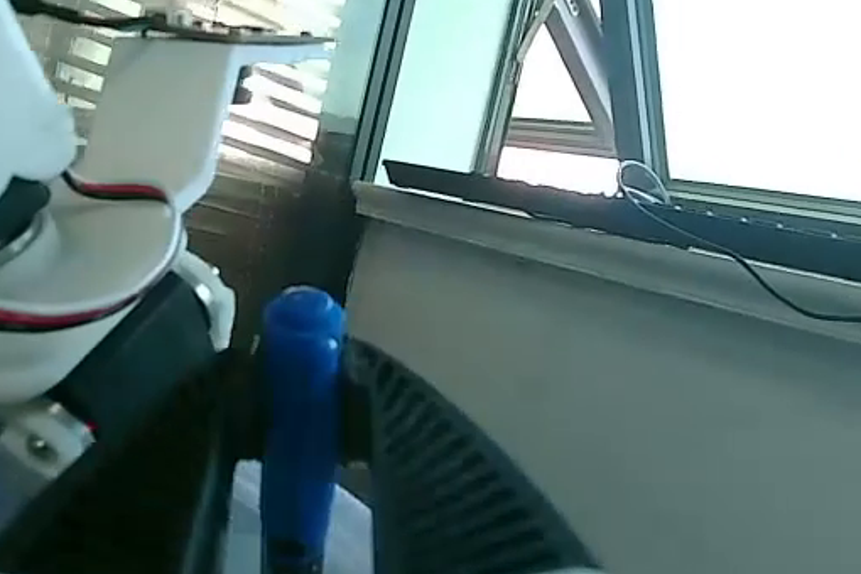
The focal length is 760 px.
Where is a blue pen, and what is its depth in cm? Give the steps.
Pixel: (299, 390)
Opposite edges: (263, 451), (338, 452)
Size in the image = √((338 - 263)² + (452 - 451)²) = 75 px
Physical size ≈ 1.2 cm
Depth = focal length × physical size / size in the image = 760 × 1.2 / 75 = 12.2 cm
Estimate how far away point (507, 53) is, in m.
0.91
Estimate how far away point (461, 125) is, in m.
0.90
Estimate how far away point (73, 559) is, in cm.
8.0
